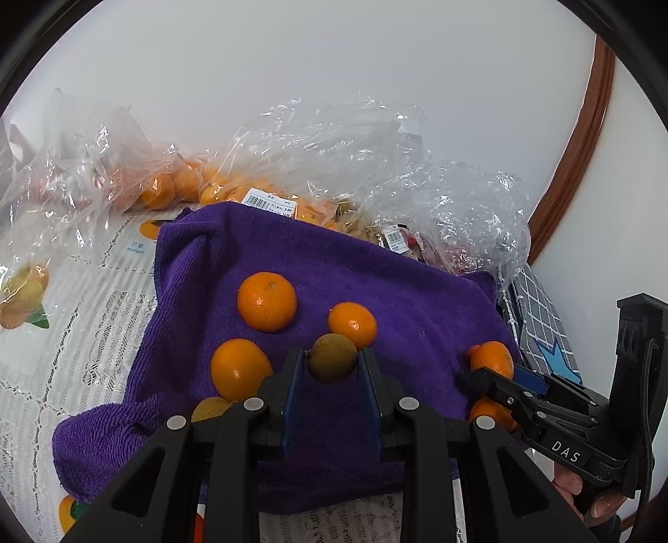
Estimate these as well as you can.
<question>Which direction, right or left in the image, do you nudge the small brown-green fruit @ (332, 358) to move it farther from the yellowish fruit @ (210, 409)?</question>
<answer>right</answer>
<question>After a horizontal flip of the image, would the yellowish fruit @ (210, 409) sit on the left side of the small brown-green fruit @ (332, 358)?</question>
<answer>no</answer>
